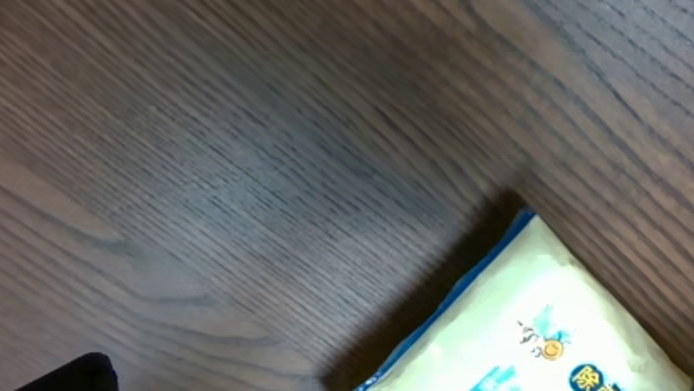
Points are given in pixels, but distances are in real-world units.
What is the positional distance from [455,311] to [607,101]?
8.7cm

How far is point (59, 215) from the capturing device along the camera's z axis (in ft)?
0.73

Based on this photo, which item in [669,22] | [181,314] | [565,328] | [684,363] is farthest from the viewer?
[181,314]

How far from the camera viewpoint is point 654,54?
15.9 cm

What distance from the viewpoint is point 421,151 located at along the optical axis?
0.19m

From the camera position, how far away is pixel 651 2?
0.15 m

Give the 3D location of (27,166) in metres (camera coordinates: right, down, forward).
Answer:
(-0.121, -0.011, 0.217)

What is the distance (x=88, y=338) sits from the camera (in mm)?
250

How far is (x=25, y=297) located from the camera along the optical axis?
24.6 centimetres

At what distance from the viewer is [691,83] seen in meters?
0.16

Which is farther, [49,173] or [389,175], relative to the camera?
[49,173]

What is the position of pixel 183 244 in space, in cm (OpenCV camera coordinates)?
(-6.3, 1.9, 21.9)

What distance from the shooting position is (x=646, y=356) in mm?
185

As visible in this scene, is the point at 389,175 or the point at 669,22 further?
the point at 389,175

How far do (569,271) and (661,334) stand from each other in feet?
0.19

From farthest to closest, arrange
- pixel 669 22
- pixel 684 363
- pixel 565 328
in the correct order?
pixel 684 363 > pixel 565 328 > pixel 669 22

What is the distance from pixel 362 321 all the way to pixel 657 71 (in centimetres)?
14.0

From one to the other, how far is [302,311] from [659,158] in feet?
0.47

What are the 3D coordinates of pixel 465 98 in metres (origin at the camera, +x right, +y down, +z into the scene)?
(0.039, -0.032, 0.175)

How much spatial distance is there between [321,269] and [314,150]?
1.91 inches

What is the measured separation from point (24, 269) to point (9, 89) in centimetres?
7.8

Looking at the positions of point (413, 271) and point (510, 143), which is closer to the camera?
point (510, 143)

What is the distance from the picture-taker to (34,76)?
20.1 cm
